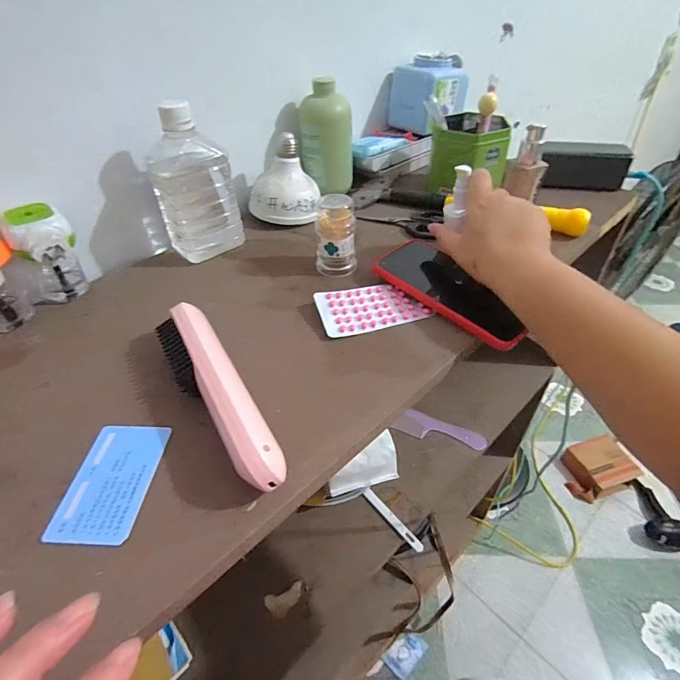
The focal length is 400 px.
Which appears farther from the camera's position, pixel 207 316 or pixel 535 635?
pixel 535 635

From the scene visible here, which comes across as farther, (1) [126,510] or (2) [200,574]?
(1) [126,510]

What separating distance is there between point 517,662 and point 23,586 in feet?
4.41

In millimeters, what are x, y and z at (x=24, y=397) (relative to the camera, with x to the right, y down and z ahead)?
(-254, 47, 325)

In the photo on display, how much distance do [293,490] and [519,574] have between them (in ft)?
4.27

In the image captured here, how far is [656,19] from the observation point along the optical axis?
1.53 m

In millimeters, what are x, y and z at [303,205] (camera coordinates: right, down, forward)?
(-47, -173, 520)

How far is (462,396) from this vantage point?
724mm

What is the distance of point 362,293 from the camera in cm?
41.6

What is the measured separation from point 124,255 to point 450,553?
125.0 centimetres

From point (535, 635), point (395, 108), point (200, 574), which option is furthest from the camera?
point (535, 635)

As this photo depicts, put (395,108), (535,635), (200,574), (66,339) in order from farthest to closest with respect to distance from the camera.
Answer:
(535,635) > (395,108) > (66,339) > (200,574)

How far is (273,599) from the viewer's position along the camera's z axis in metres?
0.53

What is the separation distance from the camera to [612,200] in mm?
554

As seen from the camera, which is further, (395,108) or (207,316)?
(395,108)

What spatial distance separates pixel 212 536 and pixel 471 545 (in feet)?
4.09

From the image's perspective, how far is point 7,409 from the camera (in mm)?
316

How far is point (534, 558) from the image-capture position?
128.6 centimetres

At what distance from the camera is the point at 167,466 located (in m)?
0.29

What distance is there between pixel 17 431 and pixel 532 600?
1.42 m

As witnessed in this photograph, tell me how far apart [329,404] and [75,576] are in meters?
0.19

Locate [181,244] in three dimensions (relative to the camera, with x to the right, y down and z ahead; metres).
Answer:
(-0.184, -0.111, 0.469)

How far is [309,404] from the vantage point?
320 mm
